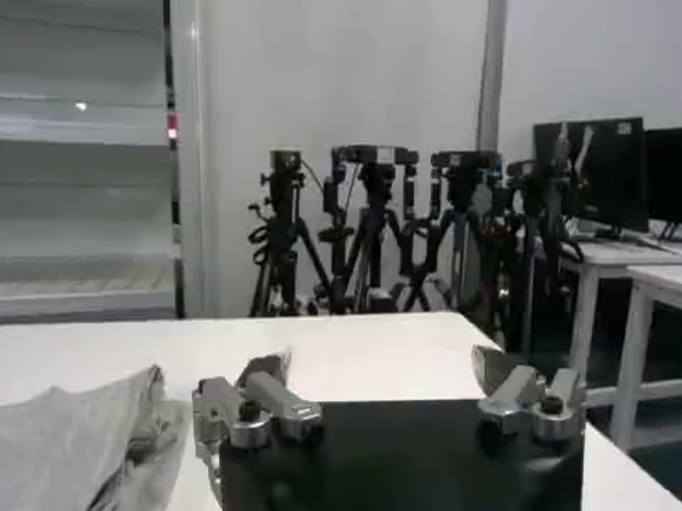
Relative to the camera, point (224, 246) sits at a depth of 167.2 cm.
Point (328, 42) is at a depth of 165.1 cm.
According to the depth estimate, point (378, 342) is 65.9 cm from the camera.
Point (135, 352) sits 62.2 cm from the camera.
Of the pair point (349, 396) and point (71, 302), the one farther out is point (71, 302).
